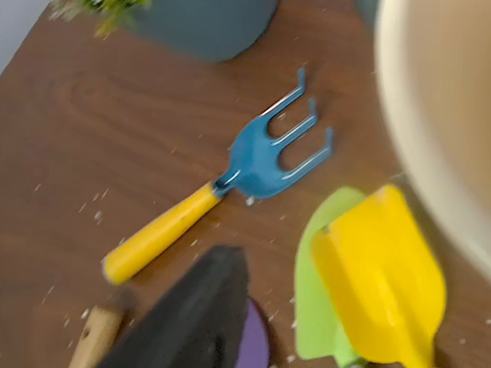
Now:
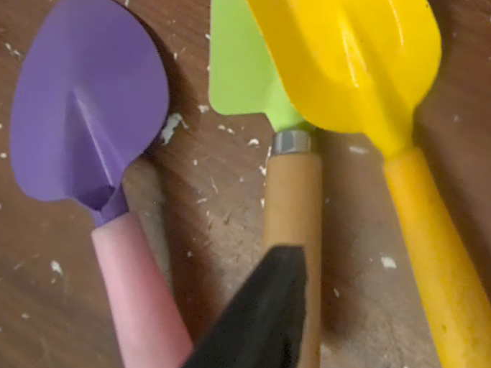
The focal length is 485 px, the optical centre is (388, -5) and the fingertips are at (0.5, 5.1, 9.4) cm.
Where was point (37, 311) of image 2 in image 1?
out of view
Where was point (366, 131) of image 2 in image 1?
[402, 359]
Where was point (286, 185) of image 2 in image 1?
out of view
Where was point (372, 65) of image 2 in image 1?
[401, 307]
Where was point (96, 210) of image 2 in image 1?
out of view
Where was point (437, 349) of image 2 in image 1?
out of view
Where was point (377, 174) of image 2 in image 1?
out of view
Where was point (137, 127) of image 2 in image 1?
out of view
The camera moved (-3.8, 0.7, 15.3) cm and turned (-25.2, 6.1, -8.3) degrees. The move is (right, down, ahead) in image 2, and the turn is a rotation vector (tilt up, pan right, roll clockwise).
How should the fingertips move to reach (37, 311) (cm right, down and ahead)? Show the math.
Same point in image 1: out of view, so can't triangulate
Depth by eye ~ 23.1 cm
Right of the camera ~ -16.9 cm
Down from the camera ~ 14.1 cm
From the fingertips = (right, down, depth) - fingertips = (-16.9, 14.1, 23.1) - (0.5, 5.1, 9.4) = (-17.4, 9.0, 13.7) cm
Between the fingers? no
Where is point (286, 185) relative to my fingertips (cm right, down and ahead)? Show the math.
Same point in image 1: out of view, so can't triangulate
Depth by eye ~ 20.8 cm
Right of the camera ~ -4.4 cm
Down from the camera ~ 7.6 cm
From the fingertips = (right, down, depth) - fingertips = (-4.4, 7.6, 20.8) - (0.5, 5.1, 9.4) = (-4.9, 2.5, 11.4) cm
Between the fingers? no
